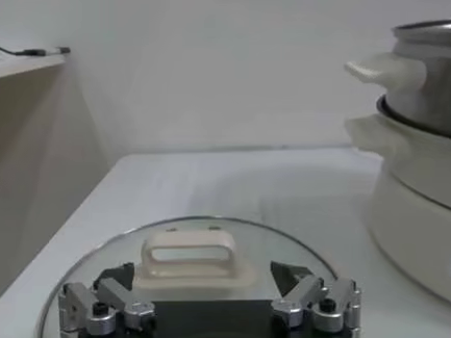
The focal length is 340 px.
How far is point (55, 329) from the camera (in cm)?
31.0
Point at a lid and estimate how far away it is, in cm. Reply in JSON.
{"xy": [201, 257], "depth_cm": 32.2}
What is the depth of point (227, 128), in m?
0.682
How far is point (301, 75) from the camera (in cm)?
62.3
